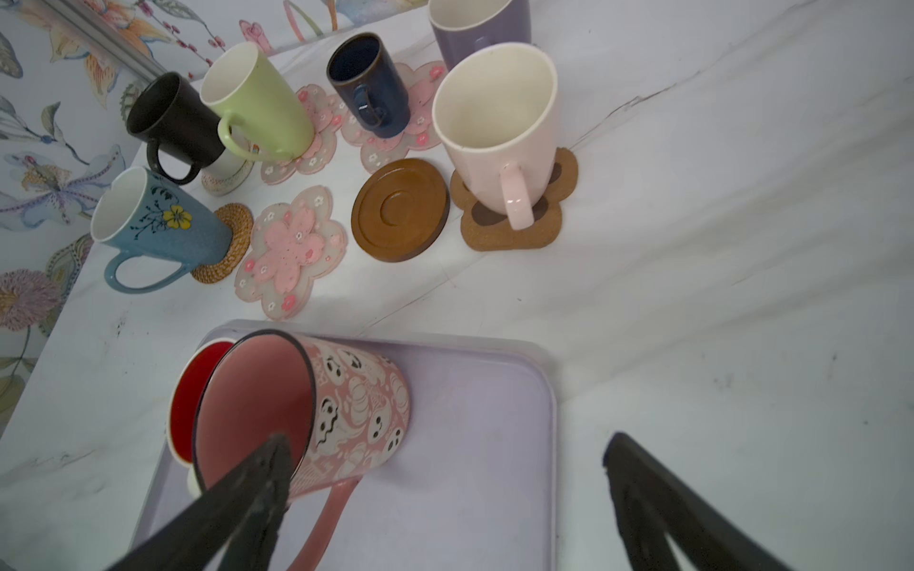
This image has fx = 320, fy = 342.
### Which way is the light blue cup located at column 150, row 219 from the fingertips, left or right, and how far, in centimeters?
left 29.1 centimeters

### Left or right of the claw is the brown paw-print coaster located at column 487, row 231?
right

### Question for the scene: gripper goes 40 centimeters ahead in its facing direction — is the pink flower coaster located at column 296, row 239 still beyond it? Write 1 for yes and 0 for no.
0

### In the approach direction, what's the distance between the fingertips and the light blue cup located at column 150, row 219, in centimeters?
24.8 centimeters

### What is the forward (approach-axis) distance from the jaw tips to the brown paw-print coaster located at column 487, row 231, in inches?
8.3 inches

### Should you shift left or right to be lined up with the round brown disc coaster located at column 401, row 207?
left

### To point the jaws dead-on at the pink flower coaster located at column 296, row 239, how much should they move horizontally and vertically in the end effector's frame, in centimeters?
left 17.0 centimeters, down 5.2 centimeters

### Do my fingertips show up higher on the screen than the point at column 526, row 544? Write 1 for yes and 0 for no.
1

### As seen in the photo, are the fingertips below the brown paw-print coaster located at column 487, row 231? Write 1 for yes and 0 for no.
1

